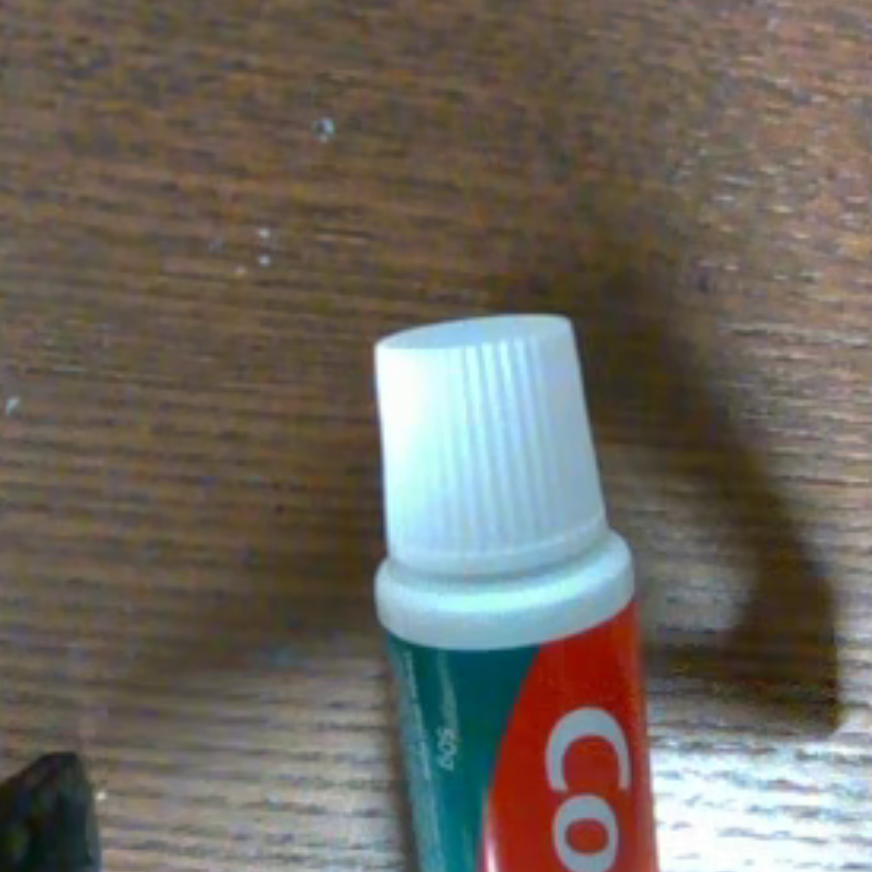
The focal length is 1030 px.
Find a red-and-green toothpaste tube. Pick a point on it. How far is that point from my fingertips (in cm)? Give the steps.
Where the fingertips would meet: pixel (451, 812), depth ≈ 9.5 cm
Red-and-green toothpaste tube: pixel (508, 623), depth ≈ 7.9 cm
Ahead = object depth - fingertip depth = 7.9 - 9.5 = -1.6 cm
Right of the fingertips ≈ 0.4 cm
Down from the fingertips ≈ -2.0 cm
Distance = √(ahead² + right² + down²) = √((-1.6)² + 0.4² + (-2.0)²) = 2.6 cm
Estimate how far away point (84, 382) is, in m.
0.092
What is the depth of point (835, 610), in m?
0.104
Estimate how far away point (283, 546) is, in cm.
9.7
